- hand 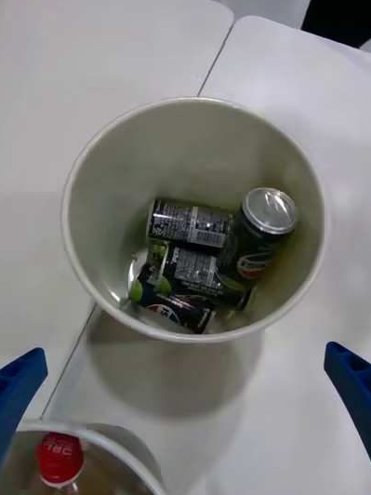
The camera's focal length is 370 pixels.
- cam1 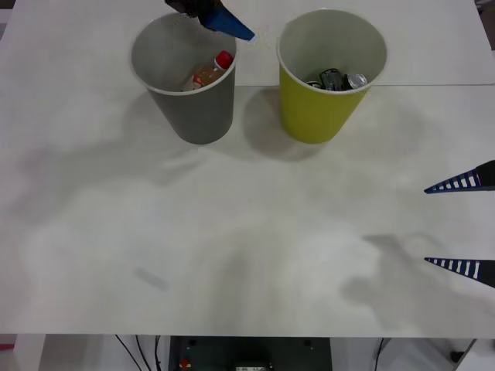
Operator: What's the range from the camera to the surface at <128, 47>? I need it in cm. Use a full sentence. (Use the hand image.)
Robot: From the lens, the surface at <128, 47> is about 62.4 cm away.
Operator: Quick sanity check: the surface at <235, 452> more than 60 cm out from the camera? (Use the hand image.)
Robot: No.
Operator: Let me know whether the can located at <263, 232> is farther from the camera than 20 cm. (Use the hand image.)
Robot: Yes.
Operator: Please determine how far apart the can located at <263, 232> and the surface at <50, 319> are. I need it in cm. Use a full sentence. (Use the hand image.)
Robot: The real-world distance between the can located at <263, 232> and the surface at <50, 319> is approximately 30.5 cm.
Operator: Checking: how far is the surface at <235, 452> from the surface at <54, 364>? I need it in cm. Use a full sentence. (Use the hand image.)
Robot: The surface at <54, 364> lies at a distance from the surface at <235, 452> of about 24.2 cm.
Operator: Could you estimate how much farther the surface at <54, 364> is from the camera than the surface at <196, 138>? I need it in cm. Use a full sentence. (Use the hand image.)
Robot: The range offset of the surface at <54, 364> beyond the surface at <196, 138> is 7.4 cm.
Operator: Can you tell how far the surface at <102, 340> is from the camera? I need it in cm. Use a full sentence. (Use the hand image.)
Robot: The distance from the camera to the surface at <102, 340> comes out to 46.1 cm.
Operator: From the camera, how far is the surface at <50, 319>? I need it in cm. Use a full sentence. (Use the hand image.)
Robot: The image puts the surface at <50, 319> at a depth of 46.3 cm.
